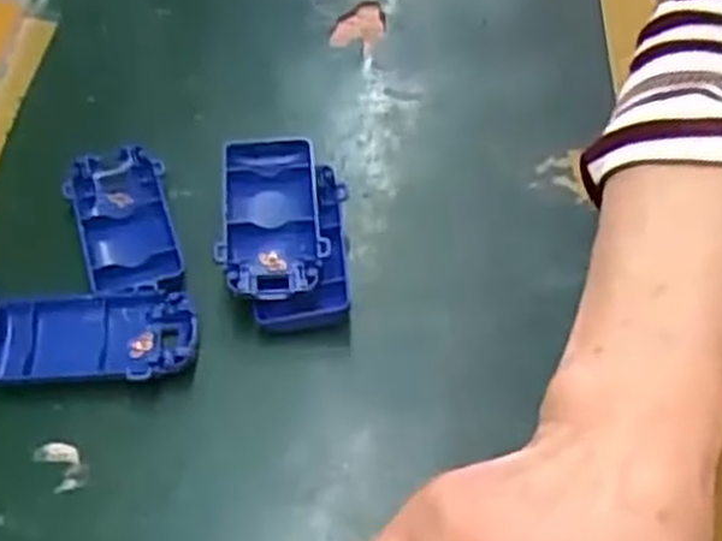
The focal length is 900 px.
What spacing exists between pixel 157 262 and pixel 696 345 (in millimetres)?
254

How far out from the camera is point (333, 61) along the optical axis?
21.71 inches

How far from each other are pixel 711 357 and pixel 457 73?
0.298 meters

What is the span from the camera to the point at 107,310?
41.7cm

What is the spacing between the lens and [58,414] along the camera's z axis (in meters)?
0.389

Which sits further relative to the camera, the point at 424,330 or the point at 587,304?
the point at 424,330

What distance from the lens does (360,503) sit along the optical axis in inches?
14.35

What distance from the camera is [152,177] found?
47.5 cm

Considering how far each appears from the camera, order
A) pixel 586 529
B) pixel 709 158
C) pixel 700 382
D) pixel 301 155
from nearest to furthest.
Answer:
pixel 586 529 < pixel 700 382 < pixel 709 158 < pixel 301 155

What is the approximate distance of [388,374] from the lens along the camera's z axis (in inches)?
15.84

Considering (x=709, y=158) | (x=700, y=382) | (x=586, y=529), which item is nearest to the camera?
(x=586, y=529)

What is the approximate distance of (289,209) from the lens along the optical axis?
44.0cm

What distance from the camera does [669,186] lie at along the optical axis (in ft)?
1.013

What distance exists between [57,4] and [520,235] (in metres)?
0.360

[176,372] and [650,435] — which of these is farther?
[176,372]

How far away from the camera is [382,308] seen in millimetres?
421

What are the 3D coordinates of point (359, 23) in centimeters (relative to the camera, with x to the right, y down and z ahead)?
(-0.2, -15.3, 57.7)

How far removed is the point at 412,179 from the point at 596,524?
0.268m

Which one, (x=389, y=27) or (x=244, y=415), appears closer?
(x=244, y=415)

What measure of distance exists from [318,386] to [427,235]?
0.102m

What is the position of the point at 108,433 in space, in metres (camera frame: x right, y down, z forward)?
(-0.110, 0.071, 0.383)

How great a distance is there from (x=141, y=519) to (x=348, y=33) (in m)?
0.336

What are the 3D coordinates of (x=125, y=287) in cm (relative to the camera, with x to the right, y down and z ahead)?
(-11.1, 0.8, 42.1)
